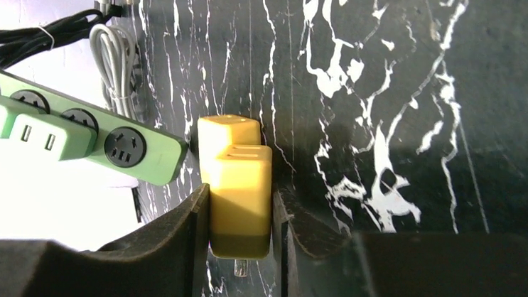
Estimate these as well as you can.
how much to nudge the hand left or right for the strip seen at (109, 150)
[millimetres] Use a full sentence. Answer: I need to move sideways to line up with the strip seen at (109, 150), and the move is 120 millimetres left.
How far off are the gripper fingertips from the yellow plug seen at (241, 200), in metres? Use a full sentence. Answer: The straight-line distance between the gripper tips and the yellow plug seen at (241, 200) is 0.018 metres.
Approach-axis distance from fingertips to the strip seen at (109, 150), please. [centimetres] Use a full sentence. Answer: Only counting the approach direction, the strip seen at (109, 150) is forward of the fingertip plane by 9.3 centimetres.
